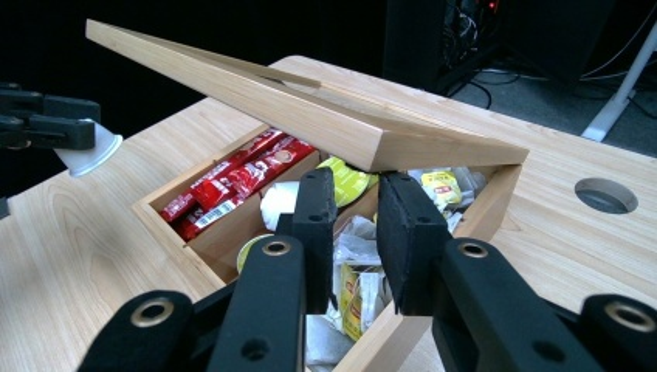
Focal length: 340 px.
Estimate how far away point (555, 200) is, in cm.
32.4
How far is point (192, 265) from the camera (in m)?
0.227
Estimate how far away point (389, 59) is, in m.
1.572
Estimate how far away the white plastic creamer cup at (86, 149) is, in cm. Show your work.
True size ≈ 4.4 cm
Edge pixels: (65, 164), (112, 134)
Size in the image = √((112 - 65)² + (164 - 134)²) = 56 px
Depth = focal length × true size / size in the image = 340 × 4.4 / 56 = 26.7 cm
